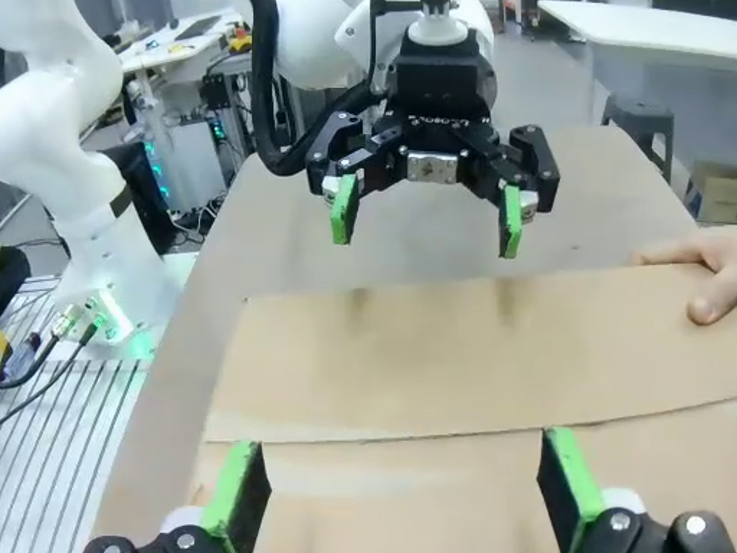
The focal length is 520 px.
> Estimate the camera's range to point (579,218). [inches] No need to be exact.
It's roughly 22 inches from the lens.
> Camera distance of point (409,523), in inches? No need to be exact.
Around 9 inches.
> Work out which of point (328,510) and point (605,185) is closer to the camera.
Going with point (328,510).
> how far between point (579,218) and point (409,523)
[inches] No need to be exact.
Around 17 inches, point to point.
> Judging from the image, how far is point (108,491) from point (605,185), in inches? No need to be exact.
roughly 25 inches
